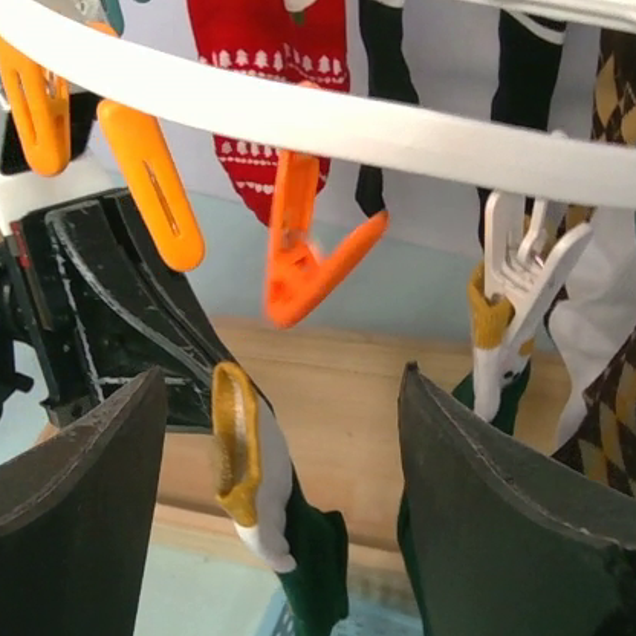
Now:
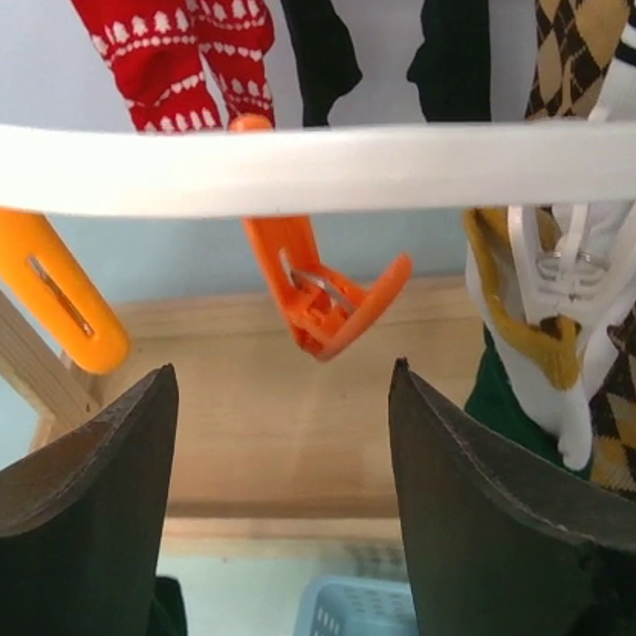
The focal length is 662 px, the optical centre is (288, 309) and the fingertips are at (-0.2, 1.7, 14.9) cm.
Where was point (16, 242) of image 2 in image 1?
[139, 142]
